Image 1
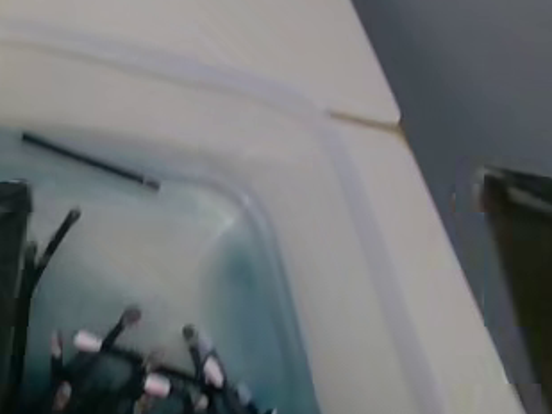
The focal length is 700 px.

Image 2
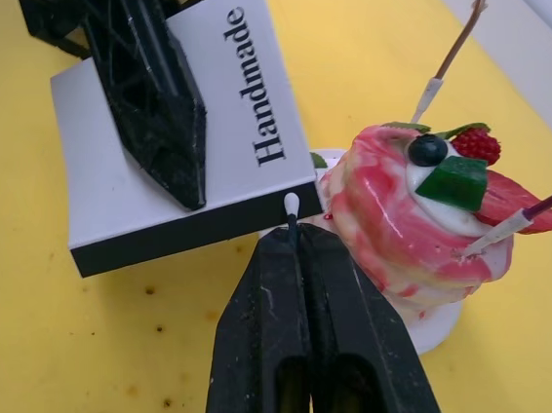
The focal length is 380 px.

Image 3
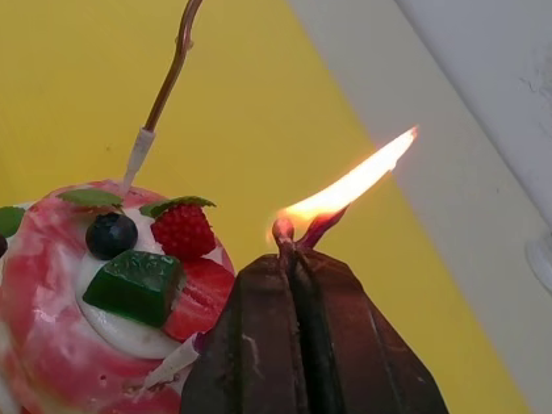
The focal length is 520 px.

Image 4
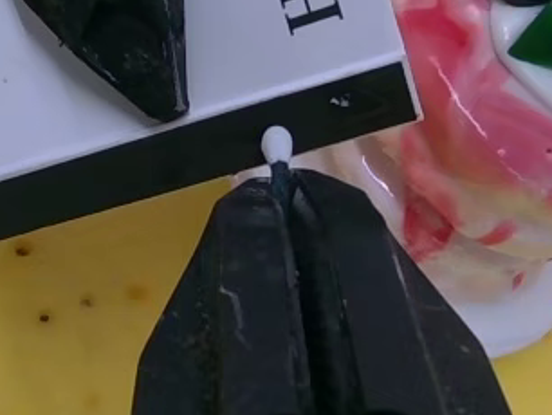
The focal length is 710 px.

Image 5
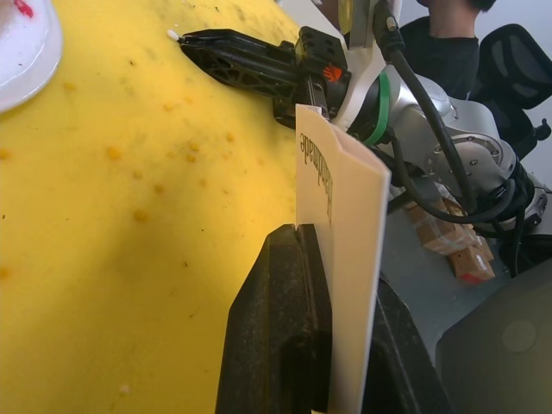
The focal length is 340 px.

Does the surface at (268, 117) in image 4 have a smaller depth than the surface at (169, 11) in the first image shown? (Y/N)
Y.

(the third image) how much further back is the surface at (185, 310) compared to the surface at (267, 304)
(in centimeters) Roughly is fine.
7cm.

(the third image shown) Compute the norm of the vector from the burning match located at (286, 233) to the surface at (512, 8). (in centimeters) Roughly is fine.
62cm.

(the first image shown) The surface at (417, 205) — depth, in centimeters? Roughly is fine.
39cm.

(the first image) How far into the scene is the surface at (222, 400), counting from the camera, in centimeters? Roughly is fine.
23cm.

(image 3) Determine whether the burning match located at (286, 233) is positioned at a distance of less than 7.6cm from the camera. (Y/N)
N.

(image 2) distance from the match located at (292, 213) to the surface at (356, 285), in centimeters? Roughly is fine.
4cm.

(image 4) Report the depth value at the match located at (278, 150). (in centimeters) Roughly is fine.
11cm.

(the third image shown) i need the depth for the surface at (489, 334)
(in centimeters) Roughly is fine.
42cm.

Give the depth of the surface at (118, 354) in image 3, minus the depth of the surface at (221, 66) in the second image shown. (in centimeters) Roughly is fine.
2cm.

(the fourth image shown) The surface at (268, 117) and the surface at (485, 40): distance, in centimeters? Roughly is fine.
7cm.

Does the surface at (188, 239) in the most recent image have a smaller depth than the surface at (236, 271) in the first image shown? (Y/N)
Y.

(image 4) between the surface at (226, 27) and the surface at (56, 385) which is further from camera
The surface at (56, 385).

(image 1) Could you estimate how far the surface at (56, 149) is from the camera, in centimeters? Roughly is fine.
25cm.

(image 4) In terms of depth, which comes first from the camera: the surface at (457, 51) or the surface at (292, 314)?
The surface at (292, 314).

